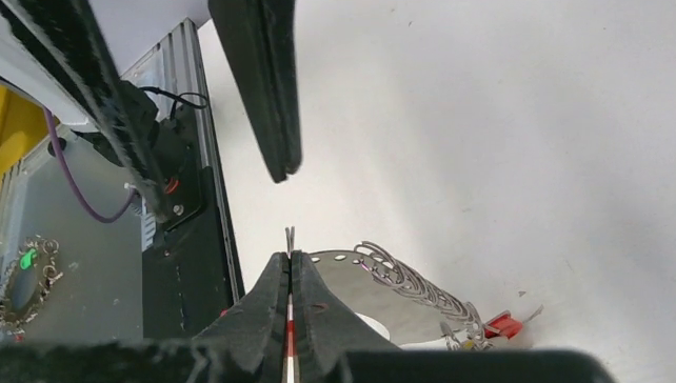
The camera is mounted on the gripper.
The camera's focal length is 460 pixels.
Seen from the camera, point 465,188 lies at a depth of 39 centimetres.
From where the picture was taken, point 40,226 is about 74 centimetres away.
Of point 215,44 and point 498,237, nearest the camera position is point 498,237.
